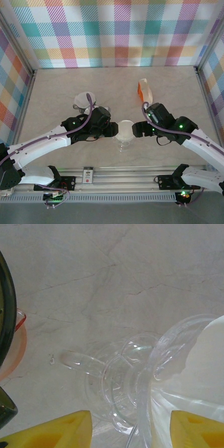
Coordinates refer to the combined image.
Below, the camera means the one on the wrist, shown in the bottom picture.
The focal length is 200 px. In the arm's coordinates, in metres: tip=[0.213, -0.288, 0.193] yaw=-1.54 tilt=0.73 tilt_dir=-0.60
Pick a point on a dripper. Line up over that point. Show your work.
Dripper: at (123, 386)
Where the gripper would land: (64, 389)
Gap right in the image ≈ 0.080 m
Gap up in the image ≈ 0.001 m
Image right, in the arm's axes = (cos(yaw), sin(yaw)) = (cos(-1.54), sin(-1.54)) = (0.031, -1.000)
Image up, in the arm's axes = (-sin(yaw), cos(yaw)) = (1.000, 0.031)
Move = gap right · image right + gap up · image up = 0.080 · (0.031, -1.000) + 0.001 · (1.000, 0.031) = (0.003, -0.080) m
New position = tip + move = (0.213, -0.288) + (0.003, -0.080) = (0.216, -0.368) m
Length of the move = √(0.003² + (-0.080)²) = 0.080 m
Lined up before the move (within 0.02 m)? 0.080 ≥ 0.02, so no
